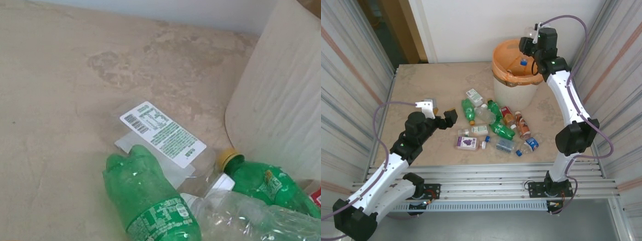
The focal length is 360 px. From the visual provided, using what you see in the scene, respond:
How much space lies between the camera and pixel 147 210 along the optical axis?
316mm

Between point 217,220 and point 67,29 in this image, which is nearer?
point 217,220

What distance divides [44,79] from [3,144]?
115 mm

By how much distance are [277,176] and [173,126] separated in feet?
0.431

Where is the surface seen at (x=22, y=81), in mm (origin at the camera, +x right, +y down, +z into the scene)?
(-167, -48, 459)

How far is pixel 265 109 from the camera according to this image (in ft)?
1.373

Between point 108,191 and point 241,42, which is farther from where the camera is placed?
point 241,42

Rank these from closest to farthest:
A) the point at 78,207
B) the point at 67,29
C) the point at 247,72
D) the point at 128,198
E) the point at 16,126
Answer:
the point at 128,198, the point at 78,207, the point at 16,126, the point at 247,72, the point at 67,29

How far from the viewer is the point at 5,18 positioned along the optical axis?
53.6 centimetres

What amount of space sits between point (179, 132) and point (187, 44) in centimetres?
26.9

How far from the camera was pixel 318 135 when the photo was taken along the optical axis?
0.376m

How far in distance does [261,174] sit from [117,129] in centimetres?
18.2

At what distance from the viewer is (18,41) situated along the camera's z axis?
20.11 inches

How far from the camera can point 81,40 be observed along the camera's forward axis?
0.554 metres

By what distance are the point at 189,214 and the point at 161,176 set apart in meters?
0.045

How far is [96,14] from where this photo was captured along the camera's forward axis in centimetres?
61.8

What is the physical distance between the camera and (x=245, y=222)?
0.317 meters

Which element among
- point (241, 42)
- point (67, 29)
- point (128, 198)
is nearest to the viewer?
point (128, 198)

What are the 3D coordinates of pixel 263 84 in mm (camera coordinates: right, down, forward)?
(123, -43, 418)

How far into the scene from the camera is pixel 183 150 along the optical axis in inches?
15.69

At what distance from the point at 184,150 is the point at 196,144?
1.9 cm

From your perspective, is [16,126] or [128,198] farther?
[16,126]

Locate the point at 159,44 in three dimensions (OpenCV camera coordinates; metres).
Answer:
(0.000, -0.128, 0.613)
